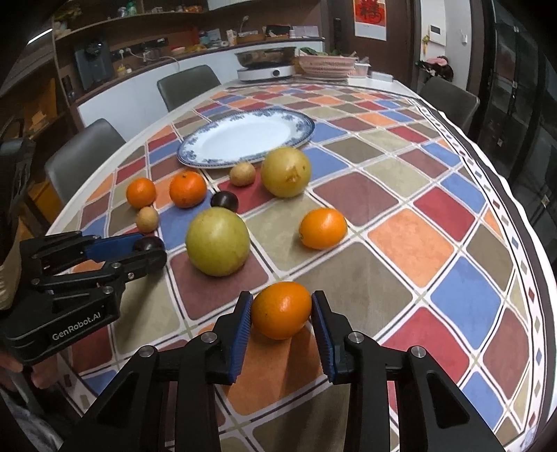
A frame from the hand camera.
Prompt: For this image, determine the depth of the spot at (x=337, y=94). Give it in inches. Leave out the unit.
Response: 18.6

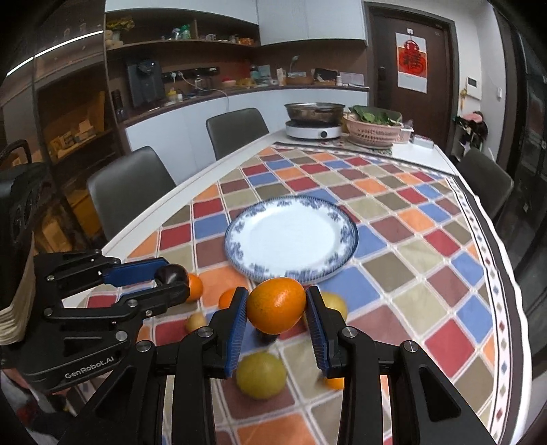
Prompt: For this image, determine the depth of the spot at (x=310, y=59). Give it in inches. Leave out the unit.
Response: 61.5

